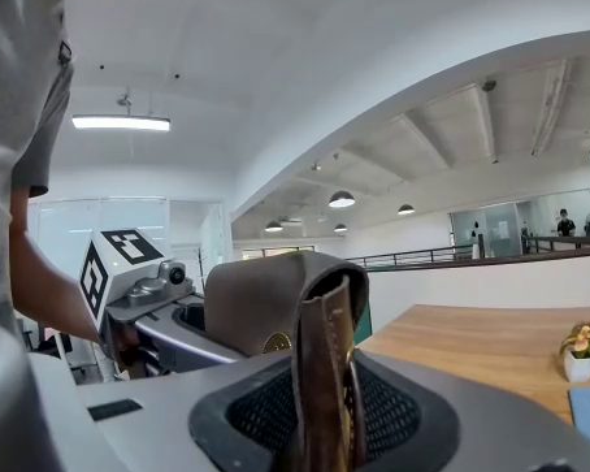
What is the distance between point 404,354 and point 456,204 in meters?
6.39

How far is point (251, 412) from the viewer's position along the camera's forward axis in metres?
0.06

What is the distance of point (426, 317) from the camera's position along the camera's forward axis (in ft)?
2.43

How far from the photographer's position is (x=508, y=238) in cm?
393.8

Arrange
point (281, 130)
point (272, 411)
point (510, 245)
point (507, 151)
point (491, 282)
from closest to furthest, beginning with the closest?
point (272, 411), point (491, 282), point (281, 130), point (507, 151), point (510, 245)

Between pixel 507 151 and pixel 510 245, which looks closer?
pixel 507 151

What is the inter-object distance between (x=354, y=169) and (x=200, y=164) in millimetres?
3667

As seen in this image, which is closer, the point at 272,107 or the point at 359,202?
the point at 272,107

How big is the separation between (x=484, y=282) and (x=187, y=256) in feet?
14.03

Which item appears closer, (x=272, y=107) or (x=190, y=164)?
(x=272, y=107)

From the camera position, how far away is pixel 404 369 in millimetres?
68

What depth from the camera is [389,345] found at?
0.59m

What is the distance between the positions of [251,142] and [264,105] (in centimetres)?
60.4

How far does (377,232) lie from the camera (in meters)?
6.50

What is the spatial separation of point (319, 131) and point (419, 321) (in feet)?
5.78

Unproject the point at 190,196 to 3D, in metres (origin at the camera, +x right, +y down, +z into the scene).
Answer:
(-1.829, -0.685, 3.339)

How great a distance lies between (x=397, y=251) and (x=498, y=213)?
3702 mm

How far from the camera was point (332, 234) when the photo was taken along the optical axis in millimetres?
7059

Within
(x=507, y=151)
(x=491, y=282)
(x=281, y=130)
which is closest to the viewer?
(x=491, y=282)

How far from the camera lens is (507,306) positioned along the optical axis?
55.9 centimetres

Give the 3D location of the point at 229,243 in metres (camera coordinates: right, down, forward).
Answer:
(-1.188, 0.131, 3.563)

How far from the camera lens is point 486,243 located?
4.51 meters

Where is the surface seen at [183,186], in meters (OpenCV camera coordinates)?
(-1.951, -0.867, 3.310)
